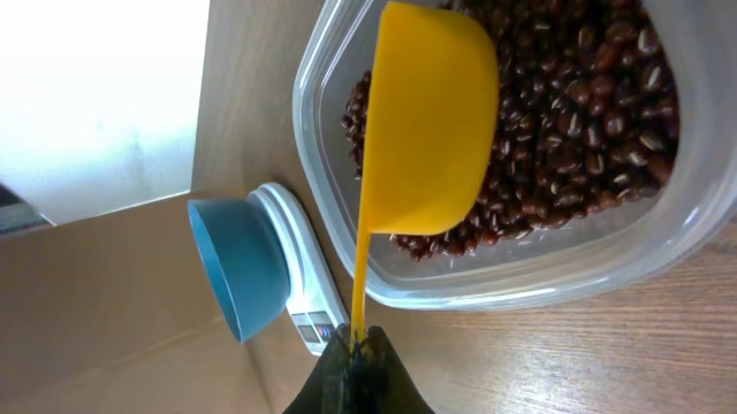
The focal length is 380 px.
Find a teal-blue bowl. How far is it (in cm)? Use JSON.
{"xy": [242, 253], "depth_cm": 36.0}
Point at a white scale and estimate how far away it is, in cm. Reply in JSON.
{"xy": [316, 309], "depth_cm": 41.0}
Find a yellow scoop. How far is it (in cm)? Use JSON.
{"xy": [423, 81], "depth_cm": 8.9}
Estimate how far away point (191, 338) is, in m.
1.10
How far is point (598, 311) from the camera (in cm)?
16.3
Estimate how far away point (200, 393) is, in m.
1.08
